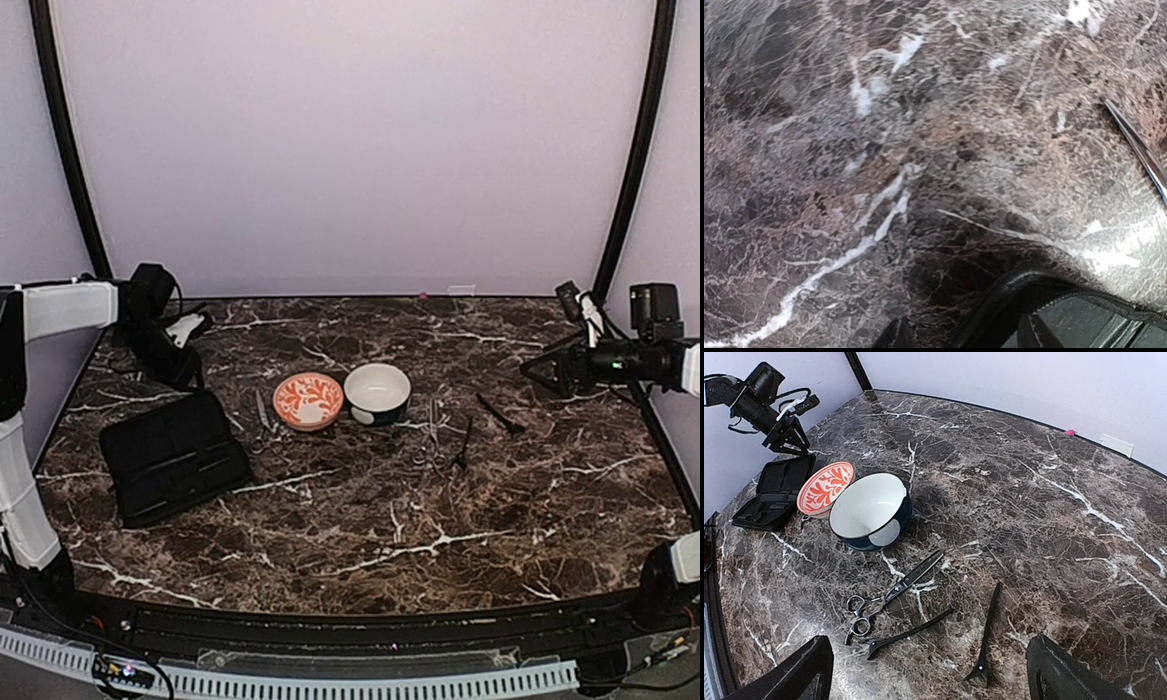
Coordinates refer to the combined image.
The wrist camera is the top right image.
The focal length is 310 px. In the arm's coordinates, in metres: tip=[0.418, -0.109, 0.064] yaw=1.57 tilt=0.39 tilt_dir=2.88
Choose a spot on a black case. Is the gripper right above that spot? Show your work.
Black case: pixel (1111, 339)
Spot straight below the gripper: (955, 277)
Offset right in the picture ≈ 0.088 m
Offset up in the picture ≈ -0.049 m
Picture right, in the arm's axes = (cos(yaw), sin(yaw)) = (cos(1.57), sin(1.57)) = (0.001, 1.000)
Picture up, in the arm's axes = (-sin(yaw), cos(yaw)) = (-1.000, 0.001)
Move = offset right × picture right + offset up × picture up = 0.088 × (0.001, 1.000) + (-0.049) × (-1.000, 0.001) = (0.049, 0.088) m
Target = tip + move = (0.418, -0.109) + (0.049, 0.088) = (0.467, -0.021) m
Length of the move = √(0.049² + 0.088²) = 0.101 m
Lined up (within 0.02 m)? 0.101 ≥ 0.02, so no
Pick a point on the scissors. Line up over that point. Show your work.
Scissors: pixel (1162, 190)
Spot straight below the gripper: (955, 277)
Offset right in the picture ≈ 0.115 m
Offset up in the picture ≈ 0.036 m
Picture right, in the arm's axes = (cos(yaw), sin(yaw)) = (cos(1.57), sin(1.57)) = (0.001, 1.000)
Picture up, in the arm's axes = (-sin(yaw), cos(yaw)) = (-1.000, 0.001)
Move = offset right × picture right + offset up × picture up = 0.115 × (0.001, 1.000) + 0.036 × (-1.000, 0.001) = (-0.036, 0.115) m
Target = tip + move = (0.418, -0.109) + (-0.036, 0.115) = (0.382, 0.006) m
Length of the move = √((-0.036)² + 0.115²) = 0.121 m
Lined up already (within 0.02 m)? 0.121 ≥ 0.02, so no
